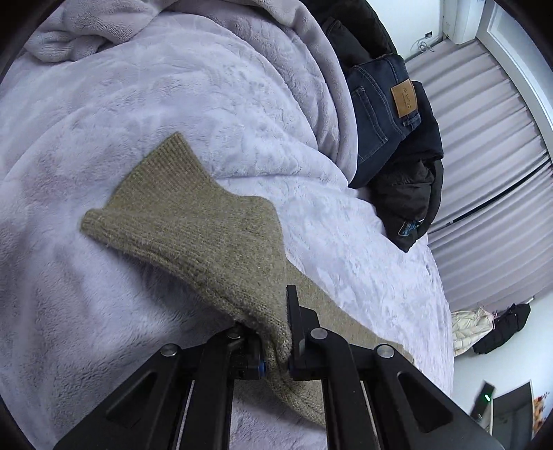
1. Could you estimate how far point (368,98) is from the camera?
313 millimeters
2. What's the range from the camera to point (199,100)?
123 millimeters
3. please estimate depth for point (350,188)
465 millimeters
4. Point (219,165) vs point (333,252): is the first one nearer the camera?
Yes
